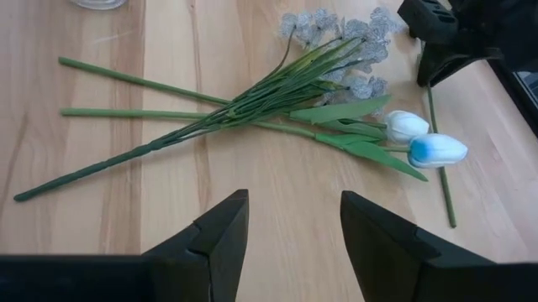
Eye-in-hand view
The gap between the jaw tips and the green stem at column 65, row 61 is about 0.209 meters.
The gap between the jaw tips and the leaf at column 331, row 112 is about 0.157 meters.
